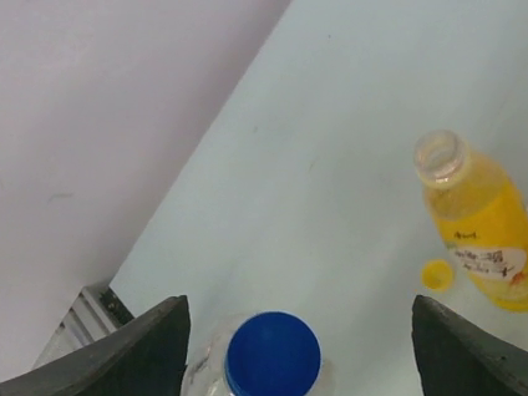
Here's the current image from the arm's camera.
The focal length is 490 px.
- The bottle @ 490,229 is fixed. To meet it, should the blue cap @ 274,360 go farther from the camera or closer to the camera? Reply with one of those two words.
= farther
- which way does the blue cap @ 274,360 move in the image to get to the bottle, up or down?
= up
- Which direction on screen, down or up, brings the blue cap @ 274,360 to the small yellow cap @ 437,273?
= up
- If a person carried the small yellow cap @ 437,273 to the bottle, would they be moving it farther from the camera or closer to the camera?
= closer
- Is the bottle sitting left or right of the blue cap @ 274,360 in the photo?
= right
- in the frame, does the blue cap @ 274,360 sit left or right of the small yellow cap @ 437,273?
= left
